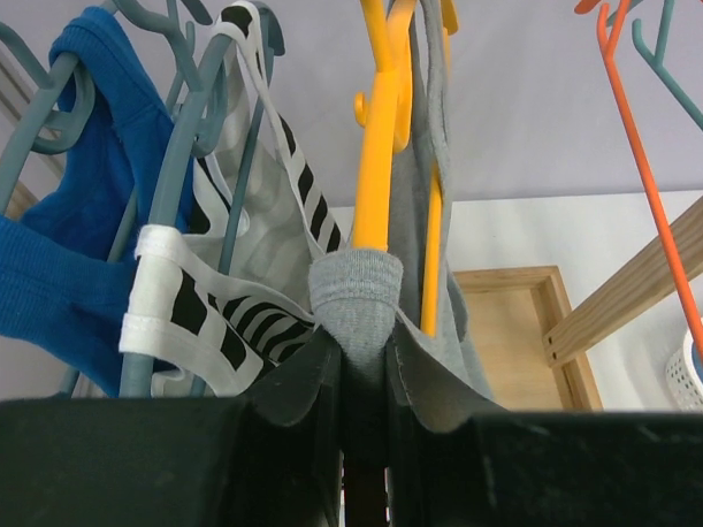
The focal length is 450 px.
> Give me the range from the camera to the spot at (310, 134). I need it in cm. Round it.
approx. 64 cm
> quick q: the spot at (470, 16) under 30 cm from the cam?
no
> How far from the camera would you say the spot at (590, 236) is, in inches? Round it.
approx. 30 in
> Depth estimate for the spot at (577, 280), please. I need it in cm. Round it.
approx. 71 cm
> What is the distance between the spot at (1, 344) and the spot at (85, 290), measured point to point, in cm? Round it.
approx. 38 cm
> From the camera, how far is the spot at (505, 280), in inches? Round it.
approx. 26 in
